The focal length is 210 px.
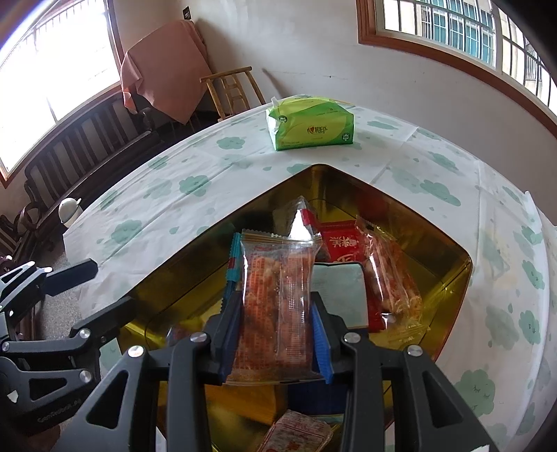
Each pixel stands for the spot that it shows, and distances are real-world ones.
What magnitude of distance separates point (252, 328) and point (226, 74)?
1.666m

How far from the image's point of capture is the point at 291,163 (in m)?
0.294

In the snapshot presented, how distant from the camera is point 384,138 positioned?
0.333m

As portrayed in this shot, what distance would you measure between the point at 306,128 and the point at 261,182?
0.386 ft

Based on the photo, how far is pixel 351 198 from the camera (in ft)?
0.646

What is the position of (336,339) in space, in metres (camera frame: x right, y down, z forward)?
(0.025, 0.040, 0.077)

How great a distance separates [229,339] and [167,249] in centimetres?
17.4

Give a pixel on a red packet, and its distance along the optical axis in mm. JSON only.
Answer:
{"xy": [339, 249], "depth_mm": 176}

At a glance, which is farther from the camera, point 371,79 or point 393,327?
point 371,79

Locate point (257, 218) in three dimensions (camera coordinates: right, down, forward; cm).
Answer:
(-1.5, -1.9, 18.7)

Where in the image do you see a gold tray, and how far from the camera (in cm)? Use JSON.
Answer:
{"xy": [449, 250], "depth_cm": 13.2}

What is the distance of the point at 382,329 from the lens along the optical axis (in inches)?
4.79

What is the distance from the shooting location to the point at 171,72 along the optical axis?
4.330ft

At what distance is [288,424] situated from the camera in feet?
0.273

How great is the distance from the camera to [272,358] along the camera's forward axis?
9.7 centimetres

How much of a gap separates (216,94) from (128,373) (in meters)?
1.607

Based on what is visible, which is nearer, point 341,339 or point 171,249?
point 341,339

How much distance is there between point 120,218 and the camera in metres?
0.270

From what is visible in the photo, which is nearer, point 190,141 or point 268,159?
point 268,159
